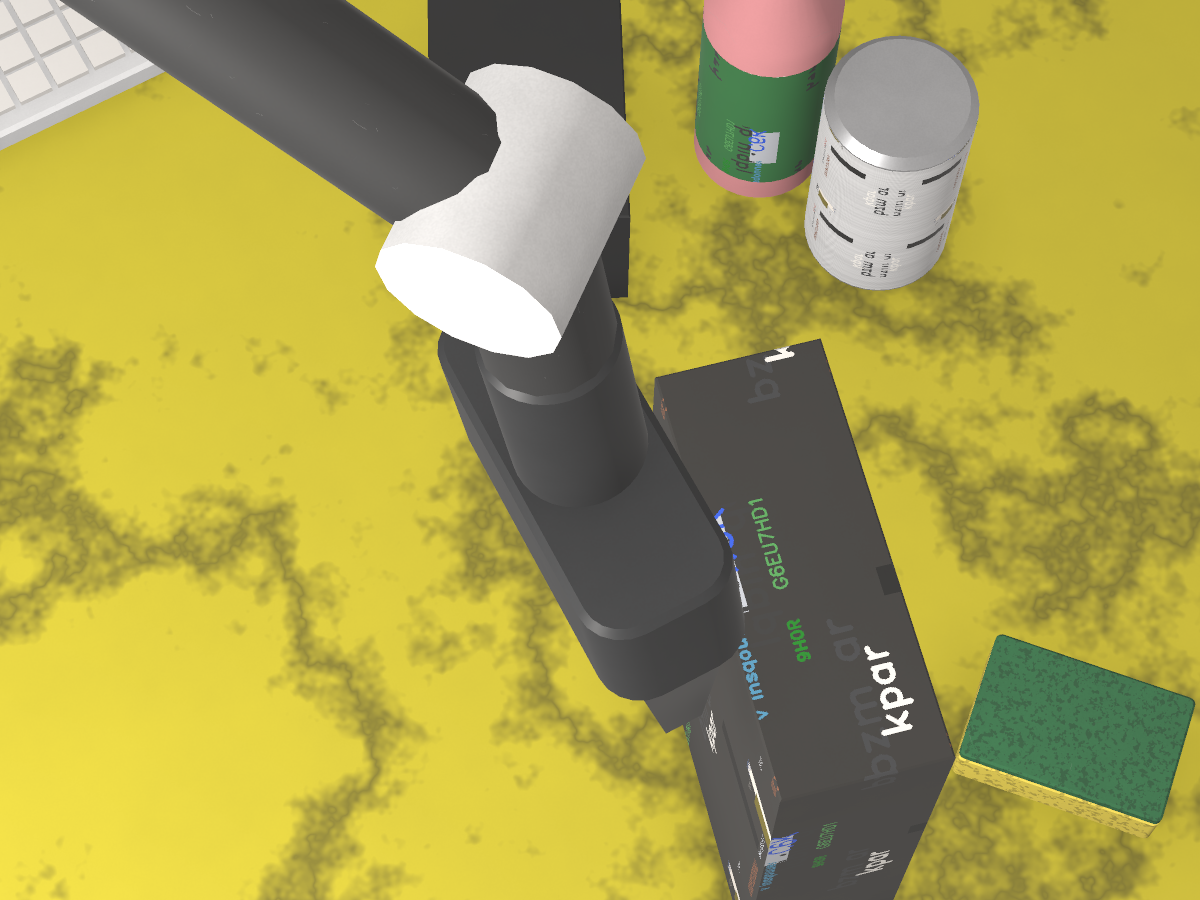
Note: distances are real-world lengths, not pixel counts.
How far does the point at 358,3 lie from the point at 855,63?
0.28m

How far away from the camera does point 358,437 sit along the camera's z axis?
48.37 inches

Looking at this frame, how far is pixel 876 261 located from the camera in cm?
122.7

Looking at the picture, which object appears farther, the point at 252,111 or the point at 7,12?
the point at 7,12

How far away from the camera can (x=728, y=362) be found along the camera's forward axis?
1.00 metres

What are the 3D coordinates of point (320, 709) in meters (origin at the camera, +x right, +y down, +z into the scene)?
(-0.121, 0.112, 1.179)

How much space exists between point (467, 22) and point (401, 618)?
0.877ft

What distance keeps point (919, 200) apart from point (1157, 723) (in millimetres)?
244

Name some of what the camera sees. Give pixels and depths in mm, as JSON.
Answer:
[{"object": "sponge", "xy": [1074, 736], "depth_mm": 1145}]

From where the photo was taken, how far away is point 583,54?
3.982ft

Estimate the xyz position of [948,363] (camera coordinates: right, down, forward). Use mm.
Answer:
(159, -39, 1244)

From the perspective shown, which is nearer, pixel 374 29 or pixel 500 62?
pixel 374 29

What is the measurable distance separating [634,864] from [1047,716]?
18.5 cm

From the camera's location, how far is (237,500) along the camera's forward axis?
1217 millimetres

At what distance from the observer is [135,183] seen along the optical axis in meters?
1.28

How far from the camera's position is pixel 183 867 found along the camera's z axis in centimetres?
115.2

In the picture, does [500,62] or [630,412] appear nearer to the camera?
[630,412]

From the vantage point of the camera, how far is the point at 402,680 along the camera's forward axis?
46.63 inches
